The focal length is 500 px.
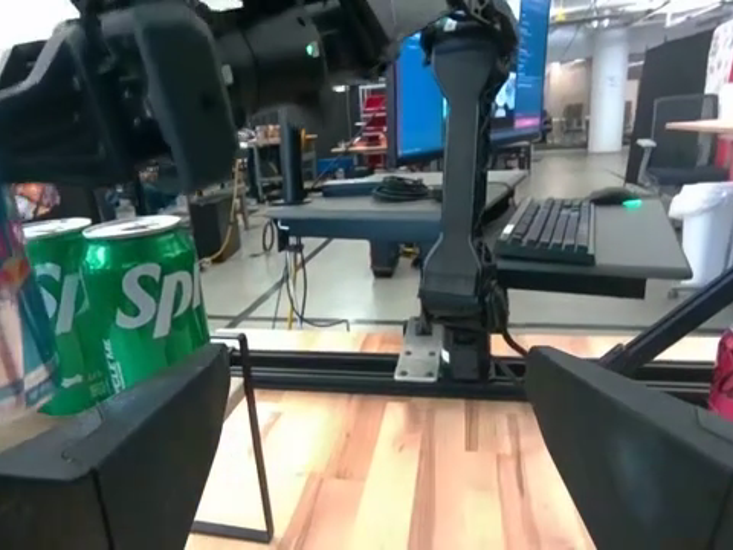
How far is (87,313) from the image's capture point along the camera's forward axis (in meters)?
0.29

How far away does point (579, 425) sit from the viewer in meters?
0.09

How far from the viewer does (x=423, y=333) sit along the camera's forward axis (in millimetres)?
697

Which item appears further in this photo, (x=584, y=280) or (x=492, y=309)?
(x=584, y=280)

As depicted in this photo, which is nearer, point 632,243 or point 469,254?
point 469,254

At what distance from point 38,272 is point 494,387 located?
46.7cm

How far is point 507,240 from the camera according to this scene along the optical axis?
2.909ft

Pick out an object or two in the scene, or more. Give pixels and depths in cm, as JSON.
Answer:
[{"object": "green cans", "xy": [147, 298], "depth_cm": 26.7}]

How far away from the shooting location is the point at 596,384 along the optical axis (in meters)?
0.09

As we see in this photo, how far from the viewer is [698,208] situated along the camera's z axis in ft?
9.82

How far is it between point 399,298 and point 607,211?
6.973 feet

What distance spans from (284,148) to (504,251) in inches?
20.67

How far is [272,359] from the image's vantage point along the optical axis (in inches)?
26.31

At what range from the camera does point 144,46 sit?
0.15 meters

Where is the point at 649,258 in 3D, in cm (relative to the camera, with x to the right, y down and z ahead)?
(46.2, -2.6, 83.5)

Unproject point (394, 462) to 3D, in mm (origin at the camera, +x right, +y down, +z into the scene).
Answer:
(27, 181, 480)

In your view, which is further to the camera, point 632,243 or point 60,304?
point 632,243

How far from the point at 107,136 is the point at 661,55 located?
15.461 ft
